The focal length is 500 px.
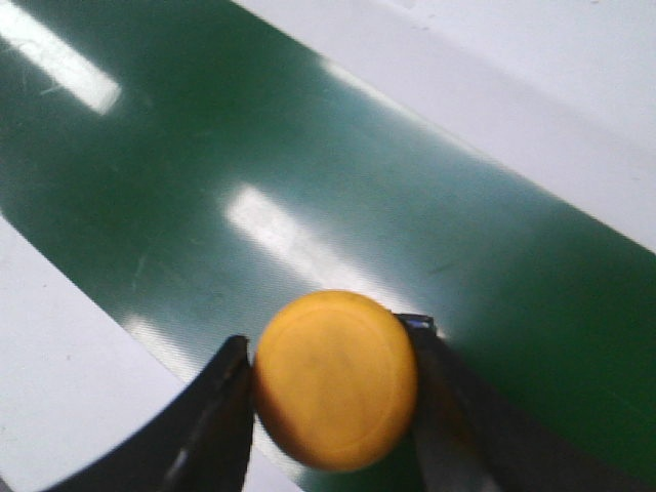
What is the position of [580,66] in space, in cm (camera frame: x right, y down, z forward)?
(14.2, -9.3, 28.2)

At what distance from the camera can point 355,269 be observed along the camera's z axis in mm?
208

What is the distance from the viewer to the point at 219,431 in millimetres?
81

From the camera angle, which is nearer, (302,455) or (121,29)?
(302,455)

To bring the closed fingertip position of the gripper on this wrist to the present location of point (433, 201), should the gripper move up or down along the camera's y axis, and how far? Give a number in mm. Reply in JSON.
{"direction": "up", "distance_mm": 45}

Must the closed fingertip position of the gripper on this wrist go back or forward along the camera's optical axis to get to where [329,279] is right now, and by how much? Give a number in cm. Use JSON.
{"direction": "forward", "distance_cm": 9.3}

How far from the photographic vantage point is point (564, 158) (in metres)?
0.27

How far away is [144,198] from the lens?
23.4cm

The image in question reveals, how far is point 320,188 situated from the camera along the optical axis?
21.9 centimetres

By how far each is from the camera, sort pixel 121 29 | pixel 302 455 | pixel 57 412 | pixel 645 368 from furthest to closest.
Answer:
pixel 57 412, pixel 121 29, pixel 645 368, pixel 302 455

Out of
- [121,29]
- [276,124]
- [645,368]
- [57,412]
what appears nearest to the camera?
[645,368]

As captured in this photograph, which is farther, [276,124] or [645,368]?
[276,124]

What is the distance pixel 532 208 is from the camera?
7.84 inches

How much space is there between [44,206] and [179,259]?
7.6 centimetres

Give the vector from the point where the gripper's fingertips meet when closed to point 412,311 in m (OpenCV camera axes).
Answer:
(0.032, -0.001, 0.084)

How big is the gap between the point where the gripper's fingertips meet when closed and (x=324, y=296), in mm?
21

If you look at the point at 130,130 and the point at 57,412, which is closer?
the point at 130,130

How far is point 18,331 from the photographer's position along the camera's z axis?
0.31 metres

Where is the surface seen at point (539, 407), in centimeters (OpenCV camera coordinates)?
(7.8, 6.3, 18.4)

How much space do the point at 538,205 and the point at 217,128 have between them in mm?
143

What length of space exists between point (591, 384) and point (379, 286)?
0.274 feet

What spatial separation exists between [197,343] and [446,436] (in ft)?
0.49

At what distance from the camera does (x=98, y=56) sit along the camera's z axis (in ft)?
0.84

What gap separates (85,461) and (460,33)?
0.33 m

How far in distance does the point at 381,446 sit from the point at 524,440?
0.102 feet

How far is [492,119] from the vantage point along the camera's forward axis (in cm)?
28.4

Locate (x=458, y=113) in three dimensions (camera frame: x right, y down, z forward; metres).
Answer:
(0.076, -0.069, 0.288)
